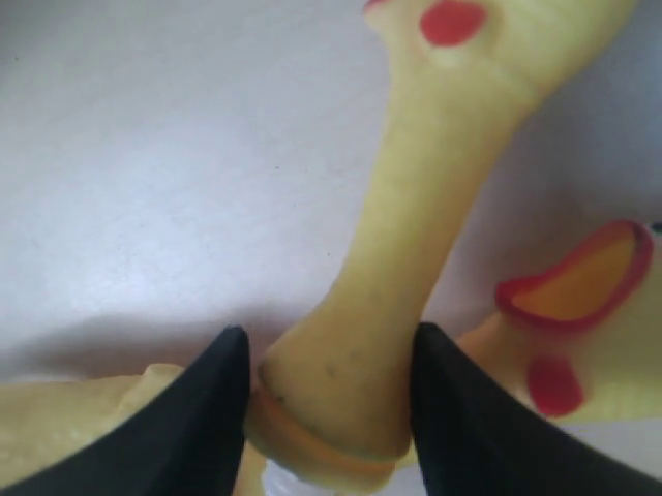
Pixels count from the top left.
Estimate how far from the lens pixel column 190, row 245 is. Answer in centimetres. Its depth is about 18.8 cm.
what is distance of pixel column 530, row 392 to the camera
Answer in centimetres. Roughly 11.3 cm from the viewpoint.
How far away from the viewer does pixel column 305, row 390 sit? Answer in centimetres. Approximately 10.2 cm.
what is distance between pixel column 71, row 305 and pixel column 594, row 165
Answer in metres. About 0.202 m.
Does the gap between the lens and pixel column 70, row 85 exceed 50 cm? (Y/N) N.
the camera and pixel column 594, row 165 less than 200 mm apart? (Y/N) Y.
